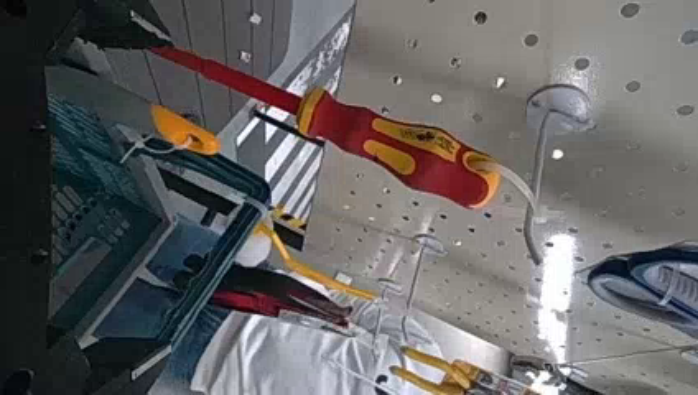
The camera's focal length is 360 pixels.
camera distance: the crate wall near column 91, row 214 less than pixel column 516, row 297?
yes
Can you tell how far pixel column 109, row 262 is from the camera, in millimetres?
approximately 332 mm
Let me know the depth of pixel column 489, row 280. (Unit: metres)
approximately 0.389 m
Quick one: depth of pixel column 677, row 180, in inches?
approximately 8.4 in
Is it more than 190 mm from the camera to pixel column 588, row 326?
yes
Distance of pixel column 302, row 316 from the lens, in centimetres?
approximately 43.4 cm
